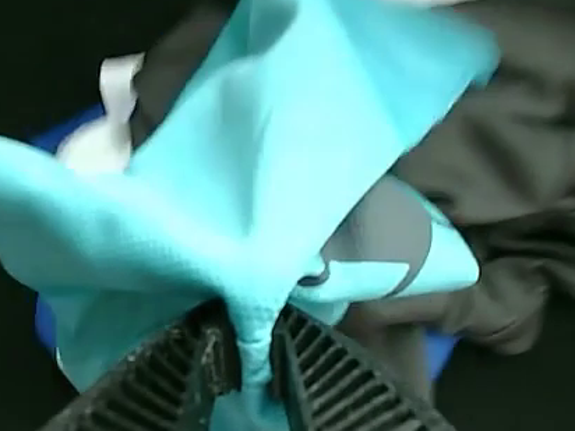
(1) From the camera's point of view, is point (175,31) or the dark grey shirt at (571,209) farther away?
Solution: point (175,31)
(2) Give me the range from the camera to point (528,45). I need it in m.
Solution: 0.304 m
(3) What's the z-distance of point (572,297) from the camera, in m?
Solution: 0.293 m
(4) Check whether the distance from the camera to point (27,36) is below 0.8 m. Yes or no?
Solution: yes
